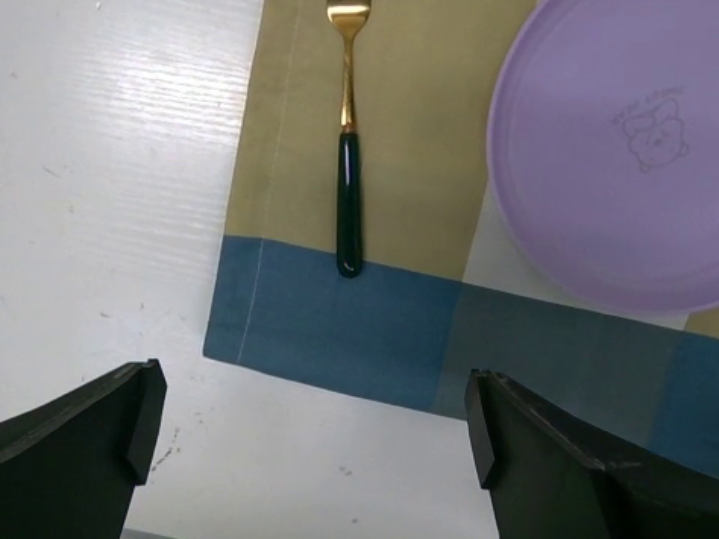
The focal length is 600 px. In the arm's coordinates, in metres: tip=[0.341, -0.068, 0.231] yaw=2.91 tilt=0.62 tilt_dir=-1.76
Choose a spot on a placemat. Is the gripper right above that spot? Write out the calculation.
Placemat: at (448, 301)
Going straight down, the gripper lands at: (339, 250)
Error right in the image ≈ 0.066 m
Error up in the image ≈ -0.032 m
Image right, in the arm's axes = (cos(yaw), sin(yaw)) = (cos(2.91), sin(2.91)) = (-0.973, 0.230)
Image up, in the arm's axes = (-sin(yaw), cos(yaw)) = (-0.230, -0.973)
Move = error right × image right + error up × image up = 0.066 × (-0.973, 0.230) + (-0.032) × (-0.230, -0.973) = (-0.057, 0.046) m
New position = tip + move = (0.341, -0.068) + (-0.057, 0.046) = (0.284, -0.022) m
Length of the move = √((-0.057)² + 0.046²) = 0.073 m
Lined up (within 0.02 m)? 0.073 ≥ 0.02, so no
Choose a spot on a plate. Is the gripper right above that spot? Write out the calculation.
Plate: at (654, 164)
Going straight down, the gripper lands at: (339, 250)
Error right in the image ≈ 0.177 m
Error up in the image ≈ 0.050 m
Image right, in the arm's axes = (cos(yaw), sin(yaw)) = (cos(2.91), sin(2.91)) = (-0.973, 0.230)
Image up, in the arm's axes = (-sin(yaw), cos(yaw)) = (-0.230, -0.973)
Move = error right × image right + error up × image up = 0.177 × (-0.973, 0.230) + 0.050 × (-0.230, -0.973) = (-0.184, -0.008) m
New position = tip + move = (0.341, -0.068) + (-0.184, -0.008) = (0.157, -0.076) m
Length of the move = √((-0.184)² + (-0.008)²) = 0.184 m
Lined up (within 0.02 m)? 0.184 ≥ 0.02, so no
